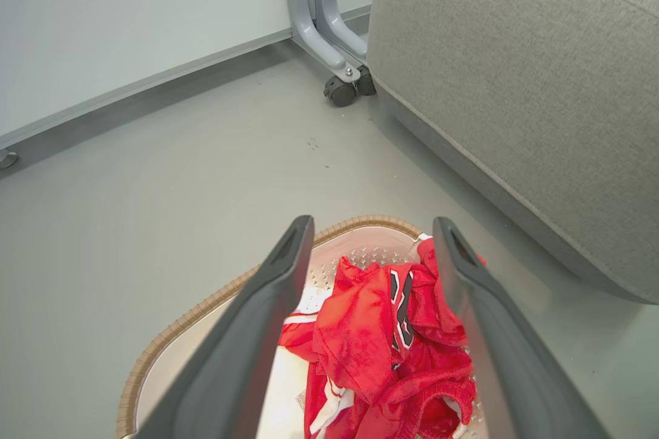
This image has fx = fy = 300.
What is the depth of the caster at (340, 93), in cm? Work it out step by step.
Physical size ≈ 6.3 cm
Endpoints: (325, 86), (354, 99)
Size in the image = √((354 - 325)² + (99 - 86)²) = 32 px
Distance from the camera = focal length · physical size / size in the image = 300 · 6.3 / 32 = 59.1 cm
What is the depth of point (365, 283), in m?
0.308
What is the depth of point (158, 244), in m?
0.444
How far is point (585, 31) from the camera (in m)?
0.249
